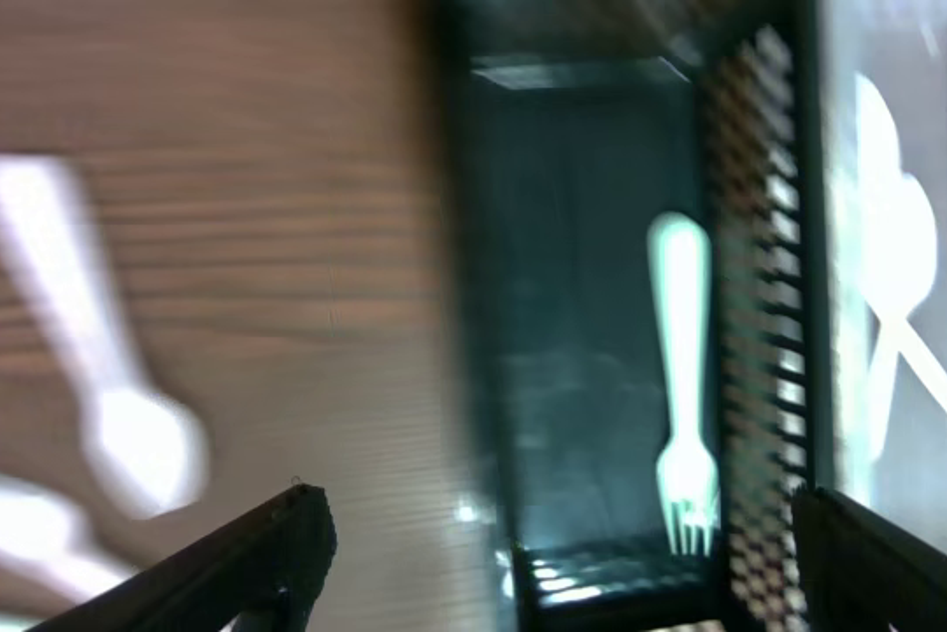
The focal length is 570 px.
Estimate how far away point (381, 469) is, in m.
0.268
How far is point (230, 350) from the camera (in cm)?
25.3
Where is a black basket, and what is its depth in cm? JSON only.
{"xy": [632, 106], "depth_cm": 25.7}
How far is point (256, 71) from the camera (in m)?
0.239
